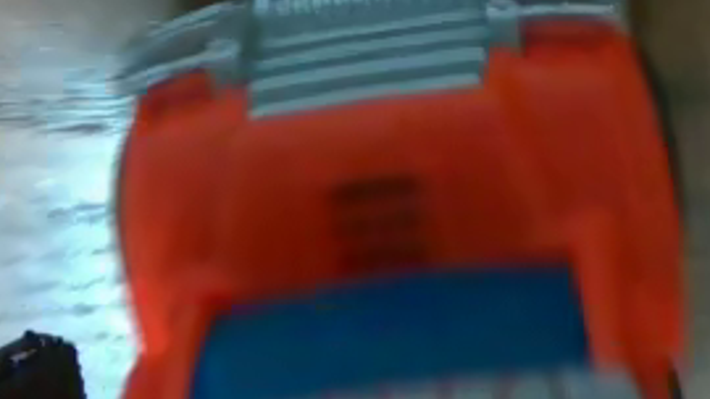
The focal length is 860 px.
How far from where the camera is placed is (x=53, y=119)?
4.85 inches

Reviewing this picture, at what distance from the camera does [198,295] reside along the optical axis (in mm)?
82

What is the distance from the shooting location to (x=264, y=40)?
90 millimetres

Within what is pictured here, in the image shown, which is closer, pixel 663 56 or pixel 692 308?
pixel 663 56

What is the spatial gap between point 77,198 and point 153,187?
4.7cm

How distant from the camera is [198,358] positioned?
0.076 meters

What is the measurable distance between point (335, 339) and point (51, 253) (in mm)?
73

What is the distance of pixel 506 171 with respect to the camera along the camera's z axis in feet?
0.255

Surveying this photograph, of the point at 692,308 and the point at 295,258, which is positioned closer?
the point at 295,258

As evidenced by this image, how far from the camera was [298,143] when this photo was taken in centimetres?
8.2

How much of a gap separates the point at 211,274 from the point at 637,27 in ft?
0.213

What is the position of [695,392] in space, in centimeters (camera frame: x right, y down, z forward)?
(5.7, 3.2, 13.9)

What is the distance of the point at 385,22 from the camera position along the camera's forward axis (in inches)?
3.45

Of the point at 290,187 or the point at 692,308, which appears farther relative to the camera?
the point at 692,308

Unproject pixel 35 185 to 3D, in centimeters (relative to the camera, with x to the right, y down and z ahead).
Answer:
(-4.5, -0.2, 12.9)

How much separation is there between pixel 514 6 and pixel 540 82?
1.1 centimetres

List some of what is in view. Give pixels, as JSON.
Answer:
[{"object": "red truck", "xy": [406, 263]}]

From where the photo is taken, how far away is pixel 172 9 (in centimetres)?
11.4
